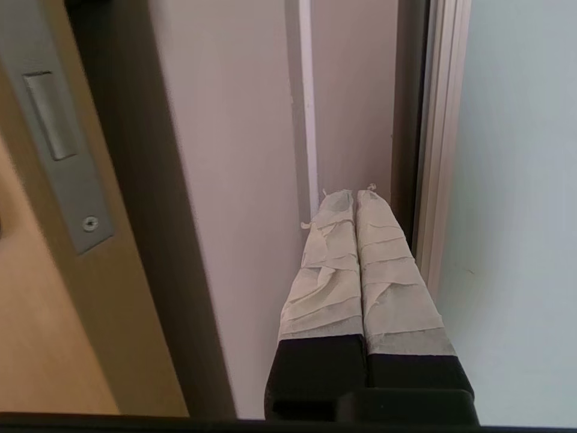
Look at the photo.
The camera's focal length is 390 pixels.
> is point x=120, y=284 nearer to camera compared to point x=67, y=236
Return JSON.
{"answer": false}
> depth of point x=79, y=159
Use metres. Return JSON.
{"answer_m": 0.198}
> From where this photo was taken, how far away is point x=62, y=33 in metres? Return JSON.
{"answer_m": 0.182}
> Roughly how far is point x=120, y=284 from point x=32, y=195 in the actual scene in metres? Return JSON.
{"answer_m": 0.075}
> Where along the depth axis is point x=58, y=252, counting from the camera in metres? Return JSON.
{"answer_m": 0.194}
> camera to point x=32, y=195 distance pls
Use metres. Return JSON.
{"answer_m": 0.179}
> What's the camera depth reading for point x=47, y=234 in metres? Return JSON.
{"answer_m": 0.187}
